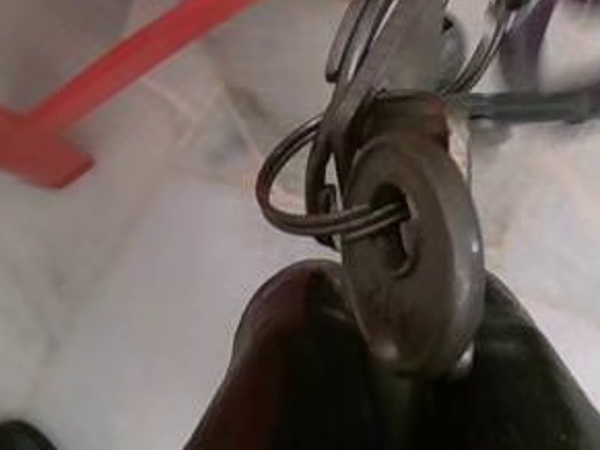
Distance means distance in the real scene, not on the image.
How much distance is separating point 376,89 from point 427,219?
0.018 meters

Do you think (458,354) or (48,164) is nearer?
(458,354)

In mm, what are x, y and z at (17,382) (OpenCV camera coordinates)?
(-233, 130, 689)

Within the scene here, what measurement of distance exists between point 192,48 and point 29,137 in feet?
0.540

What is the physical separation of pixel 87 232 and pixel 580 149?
0.391 m

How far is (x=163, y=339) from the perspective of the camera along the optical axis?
671 millimetres

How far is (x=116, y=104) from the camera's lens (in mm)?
666

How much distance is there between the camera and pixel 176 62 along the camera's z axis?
0.659 meters

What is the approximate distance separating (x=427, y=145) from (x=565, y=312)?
0.605 meters

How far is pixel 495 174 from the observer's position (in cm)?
63.8

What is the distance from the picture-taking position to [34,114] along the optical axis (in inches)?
21.20

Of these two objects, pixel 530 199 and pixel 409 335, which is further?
pixel 530 199

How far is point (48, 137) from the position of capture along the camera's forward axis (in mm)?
564

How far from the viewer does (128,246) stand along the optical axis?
2.201ft

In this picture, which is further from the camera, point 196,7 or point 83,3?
point 83,3

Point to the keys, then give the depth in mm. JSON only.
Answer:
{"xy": [396, 151], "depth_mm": 70}

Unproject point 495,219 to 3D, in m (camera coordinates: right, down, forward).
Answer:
(0.150, -0.003, 0.640)

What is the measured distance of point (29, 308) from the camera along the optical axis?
0.684 meters
